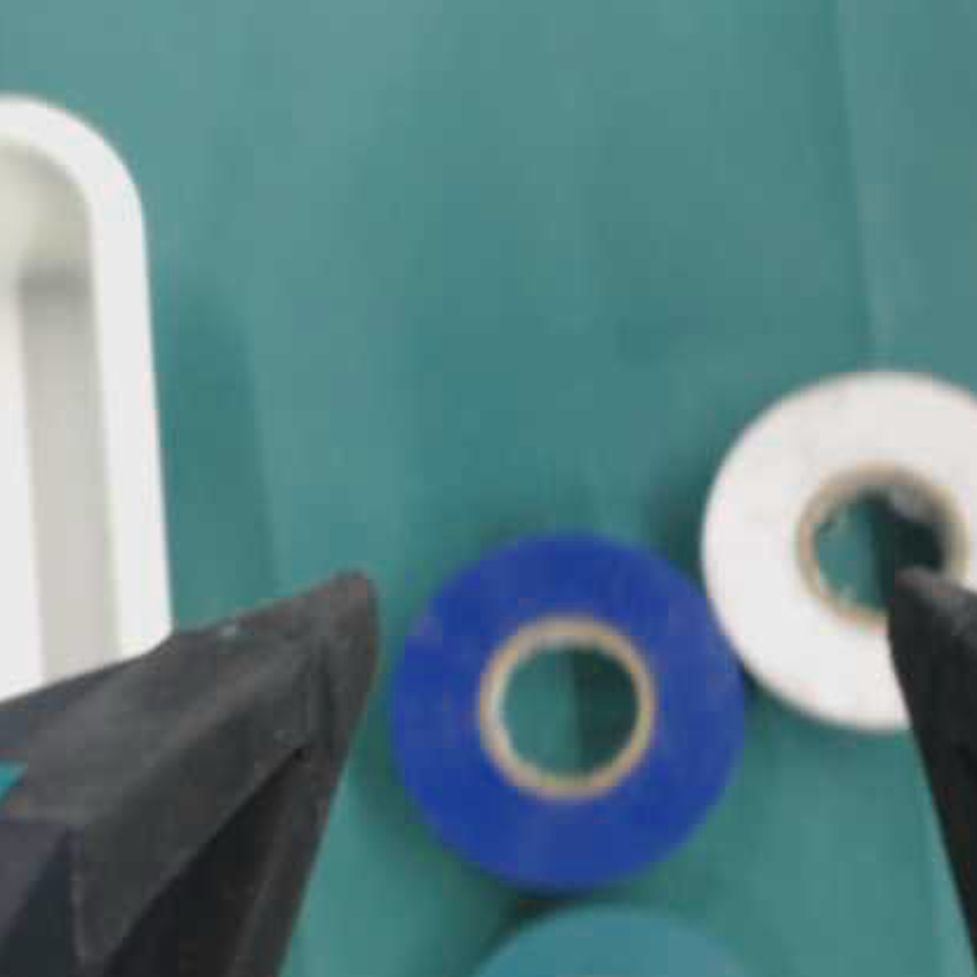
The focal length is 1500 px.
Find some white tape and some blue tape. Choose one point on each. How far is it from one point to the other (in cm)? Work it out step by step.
White tape: pixel (905, 436), depth: about 32.3 cm
Blue tape: pixel (554, 843), depth: about 31.1 cm
Difference in the image plane: about 11.4 cm
Depth difference = 32.3 - 31.1 = 1.2 cm
Straight-line distance = sqrt(difference in the image plane^2 + depth difference^2) = sqrt(11.4^2 + 1.2^2) = 11.5 cm
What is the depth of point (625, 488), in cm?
34.1
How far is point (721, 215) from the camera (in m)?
0.351
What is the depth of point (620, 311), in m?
0.348
